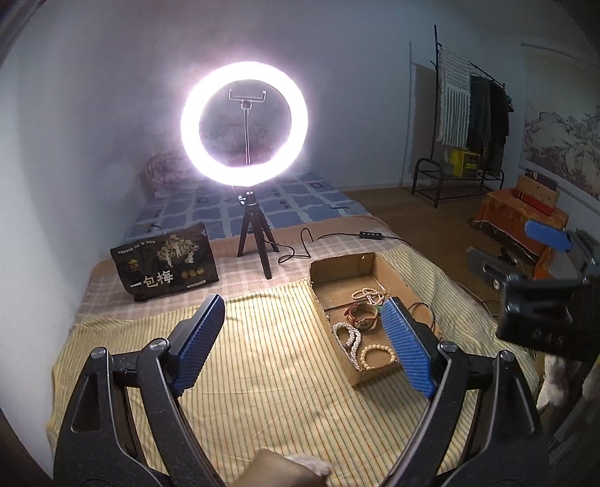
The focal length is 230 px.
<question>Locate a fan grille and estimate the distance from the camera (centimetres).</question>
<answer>I don't see a fan grille.</answer>
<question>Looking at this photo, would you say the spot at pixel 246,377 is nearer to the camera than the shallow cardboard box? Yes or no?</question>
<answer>yes</answer>
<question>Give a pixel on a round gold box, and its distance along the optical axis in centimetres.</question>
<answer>There isn't a round gold box in this view.</answer>
